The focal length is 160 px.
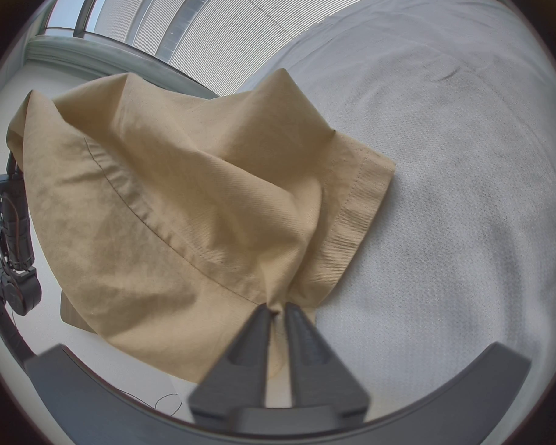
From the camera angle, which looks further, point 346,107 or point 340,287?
point 346,107

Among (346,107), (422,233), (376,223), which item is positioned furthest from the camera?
(346,107)

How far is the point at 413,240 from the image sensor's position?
6.7cm

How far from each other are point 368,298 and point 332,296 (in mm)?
23

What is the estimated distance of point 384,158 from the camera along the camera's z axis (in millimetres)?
82

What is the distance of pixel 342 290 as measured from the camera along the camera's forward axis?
0.088 m

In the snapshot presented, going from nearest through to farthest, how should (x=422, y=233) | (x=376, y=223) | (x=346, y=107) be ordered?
(x=422, y=233), (x=376, y=223), (x=346, y=107)

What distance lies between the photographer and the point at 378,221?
84 mm

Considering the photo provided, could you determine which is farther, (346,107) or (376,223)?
(346,107)

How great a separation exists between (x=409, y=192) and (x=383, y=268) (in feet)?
0.151

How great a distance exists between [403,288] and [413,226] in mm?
33

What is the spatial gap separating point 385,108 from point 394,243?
0.108 meters

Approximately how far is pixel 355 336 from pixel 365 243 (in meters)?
0.054

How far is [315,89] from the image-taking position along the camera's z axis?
0.170 m

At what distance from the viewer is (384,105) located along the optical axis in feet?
0.312

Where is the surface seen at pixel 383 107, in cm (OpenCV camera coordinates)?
(8.6, -9.4, 9.6)

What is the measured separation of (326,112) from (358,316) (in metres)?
0.182

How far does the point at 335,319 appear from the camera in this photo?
8.3 cm

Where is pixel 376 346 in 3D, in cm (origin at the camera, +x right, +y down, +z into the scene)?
(5.3, 6.7, 6.3)

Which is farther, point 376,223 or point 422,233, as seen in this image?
point 376,223

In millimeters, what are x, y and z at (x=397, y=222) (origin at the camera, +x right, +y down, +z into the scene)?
(67, 0, 76)

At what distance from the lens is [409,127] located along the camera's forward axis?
0.259 feet

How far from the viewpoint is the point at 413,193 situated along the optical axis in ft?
0.236
